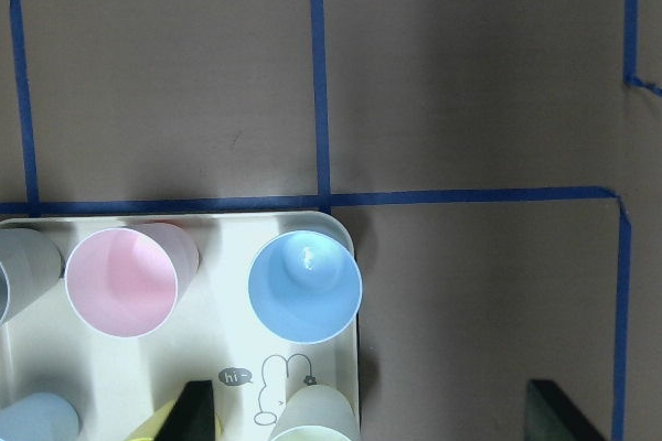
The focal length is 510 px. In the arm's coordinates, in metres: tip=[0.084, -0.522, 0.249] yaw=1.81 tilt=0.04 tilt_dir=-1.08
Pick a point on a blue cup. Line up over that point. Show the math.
Blue cup: at (303, 276)
Spot straight below the gripper: (361, 242)
Error right in the image ≈ -0.047 m
Error up in the image ≈ -0.027 m
Image right, in the arm's axes = (cos(yaw), sin(yaw)) = (cos(1.81), sin(1.81)) = (-0.237, 0.972)
Image up, in the arm's axes = (-sin(yaw), cos(yaw)) = (-0.972, -0.237)
Move = error right × image right + error up × image up = -0.047 × (-0.237, 0.972) + (-0.027) × (-0.972, -0.237) = (0.037, -0.039) m
New position = tip + move = (0.084, -0.522) + (0.037, -0.039) = (0.121, -0.561) m
Length of the move = √(0.037² + (-0.039)²) = 0.054 m
Lined up already (within 0.02 m)? 0.054 ≥ 0.02, so no
